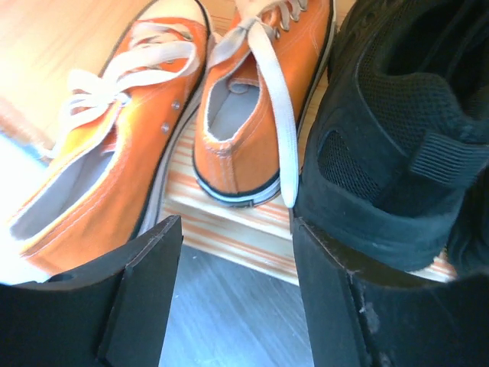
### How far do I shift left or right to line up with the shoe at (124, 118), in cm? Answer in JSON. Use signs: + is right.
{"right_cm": -6.2}

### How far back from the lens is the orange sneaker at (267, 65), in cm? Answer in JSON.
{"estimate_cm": 17.3}

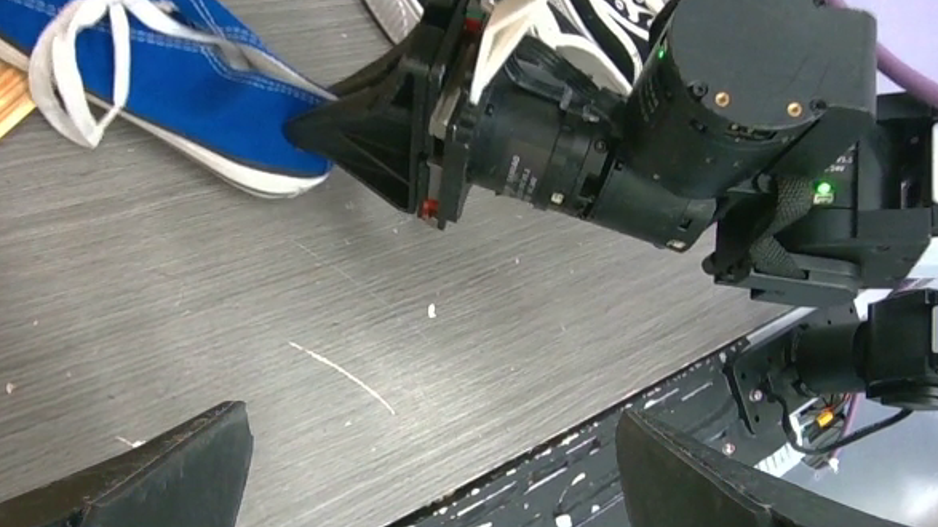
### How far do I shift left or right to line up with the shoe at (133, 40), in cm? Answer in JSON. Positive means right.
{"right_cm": -14.3}

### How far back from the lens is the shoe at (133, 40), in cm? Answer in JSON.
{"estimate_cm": 29.0}

